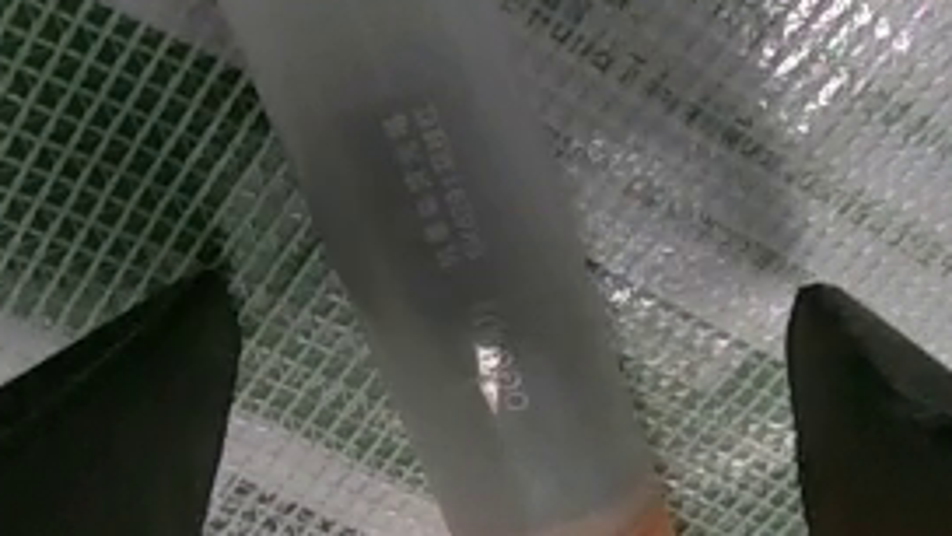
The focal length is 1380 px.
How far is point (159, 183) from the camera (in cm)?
14.0
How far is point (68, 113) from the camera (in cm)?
13.5
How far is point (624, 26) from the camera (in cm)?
13.7
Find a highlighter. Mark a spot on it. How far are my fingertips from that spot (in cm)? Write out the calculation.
Where the fingertips would meet: pixel (506, 303), depth ≈ 14.9 cm
Highlighter: pixel (442, 306), depth ≈ 13.7 cm
Forward = object depth - fingertip depth = 13.7 - 14.9 = -1.2 cm
Right of the fingertips ≈ -0.6 cm
Down from the fingertips ≈ -0.1 cm
Total distance = √(forward² + right² + down²) = √((-1.2)² + (-0.6)² + (-0.1)²) = 1.3 cm
